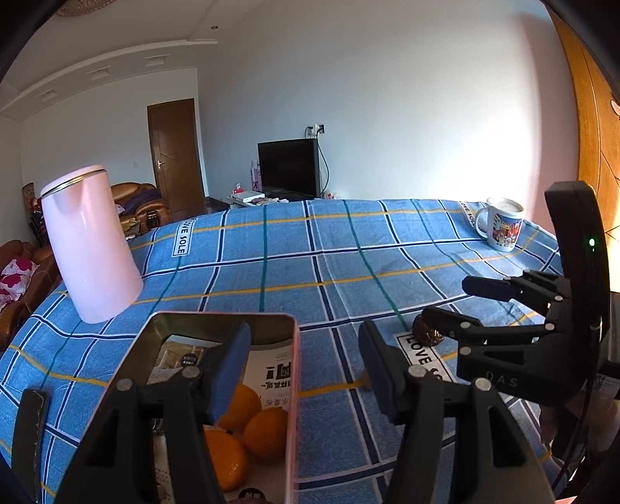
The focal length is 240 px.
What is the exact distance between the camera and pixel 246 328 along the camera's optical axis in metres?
0.11

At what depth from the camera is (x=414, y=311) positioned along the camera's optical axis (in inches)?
9.97

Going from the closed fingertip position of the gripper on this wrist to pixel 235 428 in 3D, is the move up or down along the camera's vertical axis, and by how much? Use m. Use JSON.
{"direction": "down", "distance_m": 0.077}

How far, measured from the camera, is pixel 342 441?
13.5 centimetres

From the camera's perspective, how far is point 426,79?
33.05 inches

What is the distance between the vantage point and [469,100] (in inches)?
28.88

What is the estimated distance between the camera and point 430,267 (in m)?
0.33

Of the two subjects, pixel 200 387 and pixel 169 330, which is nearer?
pixel 200 387

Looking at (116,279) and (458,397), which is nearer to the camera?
(458,397)

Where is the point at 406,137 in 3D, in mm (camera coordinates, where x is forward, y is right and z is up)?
(1110, 587, 728)

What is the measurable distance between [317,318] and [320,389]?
90mm

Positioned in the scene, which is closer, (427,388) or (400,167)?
(427,388)

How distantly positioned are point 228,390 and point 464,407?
0.291ft

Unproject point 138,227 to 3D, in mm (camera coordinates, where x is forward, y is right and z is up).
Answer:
(2320, -1976, 451)

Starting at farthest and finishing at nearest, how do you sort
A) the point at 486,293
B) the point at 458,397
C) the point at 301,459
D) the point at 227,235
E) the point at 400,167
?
the point at 400,167
the point at 227,235
the point at 486,293
the point at 301,459
the point at 458,397

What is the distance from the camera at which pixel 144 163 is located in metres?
3.06

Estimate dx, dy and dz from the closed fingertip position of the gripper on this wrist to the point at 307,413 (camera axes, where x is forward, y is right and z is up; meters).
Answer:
(0.029, 0.003, -0.081)

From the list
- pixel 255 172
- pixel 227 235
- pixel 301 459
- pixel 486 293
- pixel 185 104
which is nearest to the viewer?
pixel 301 459

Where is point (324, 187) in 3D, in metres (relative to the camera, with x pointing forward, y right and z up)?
(1.746, 0.163, 0.594)

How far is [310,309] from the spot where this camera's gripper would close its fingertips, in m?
0.14

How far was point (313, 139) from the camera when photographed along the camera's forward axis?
4.756 feet

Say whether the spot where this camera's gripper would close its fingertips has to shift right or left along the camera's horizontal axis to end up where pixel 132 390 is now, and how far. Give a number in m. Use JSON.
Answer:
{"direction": "left", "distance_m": 0.060}

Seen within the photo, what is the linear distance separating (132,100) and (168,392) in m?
4.57

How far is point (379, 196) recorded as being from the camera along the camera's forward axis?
1.43m

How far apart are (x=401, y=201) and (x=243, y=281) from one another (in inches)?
13.94

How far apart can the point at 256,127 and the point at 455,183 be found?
2.03 metres

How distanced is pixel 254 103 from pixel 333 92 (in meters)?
1.15
